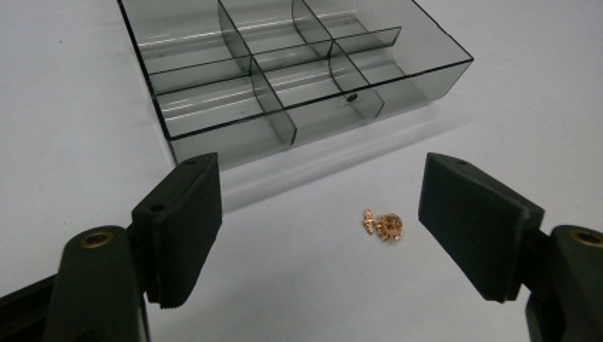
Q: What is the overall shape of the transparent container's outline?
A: The container has a roughly rectangular outline.
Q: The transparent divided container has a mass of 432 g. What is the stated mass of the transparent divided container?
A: The stated mass of the container is 432 g.
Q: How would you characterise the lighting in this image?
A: Soft and somewhat dim
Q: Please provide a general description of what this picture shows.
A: The picture shows a small gold-coloured ornament on a pale surface between two dark gripper fingers, with a see-through divided container behind it.
Q: Figure out whether the point at <312, 205> or the point at <528, 156> is nearer the camera. Tell me briefly.
A: The point at <312, 205>, I think.
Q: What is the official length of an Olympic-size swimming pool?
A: 50 metres
